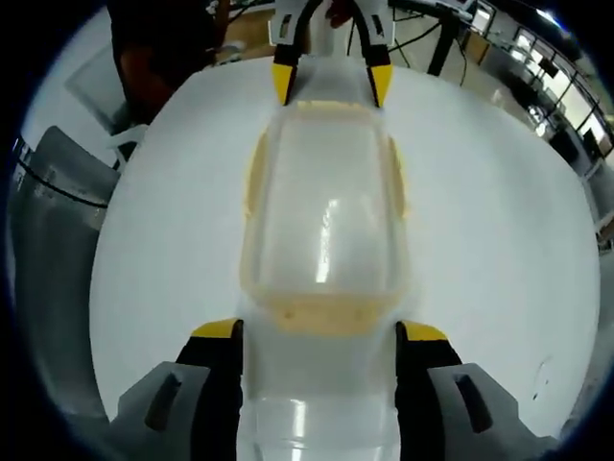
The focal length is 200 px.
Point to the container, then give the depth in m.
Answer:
(321,216), 0.143 m

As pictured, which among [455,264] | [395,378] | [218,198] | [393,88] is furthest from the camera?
[393,88]

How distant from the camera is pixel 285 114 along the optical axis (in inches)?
7.06

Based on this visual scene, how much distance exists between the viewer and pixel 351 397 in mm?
103

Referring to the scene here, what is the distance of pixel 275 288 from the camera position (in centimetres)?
12.7

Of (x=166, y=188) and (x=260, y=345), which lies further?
(x=166, y=188)

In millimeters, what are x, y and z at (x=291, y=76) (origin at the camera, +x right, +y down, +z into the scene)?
(-23, -149, 149)

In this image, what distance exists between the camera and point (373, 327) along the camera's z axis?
4.66 inches

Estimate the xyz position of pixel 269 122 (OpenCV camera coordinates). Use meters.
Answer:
(-0.046, -0.110, 0.176)

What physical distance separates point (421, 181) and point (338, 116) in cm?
10.2

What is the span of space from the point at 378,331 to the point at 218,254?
123 mm

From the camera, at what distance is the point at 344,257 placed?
0.13 meters

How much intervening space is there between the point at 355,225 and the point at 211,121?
0.637ft

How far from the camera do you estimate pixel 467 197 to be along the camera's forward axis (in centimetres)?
14.8

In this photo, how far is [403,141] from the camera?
16.7 cm

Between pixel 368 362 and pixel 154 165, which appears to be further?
pixel 154 165

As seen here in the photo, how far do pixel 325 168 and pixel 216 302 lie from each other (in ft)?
0.43

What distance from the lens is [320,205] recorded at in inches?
5.72
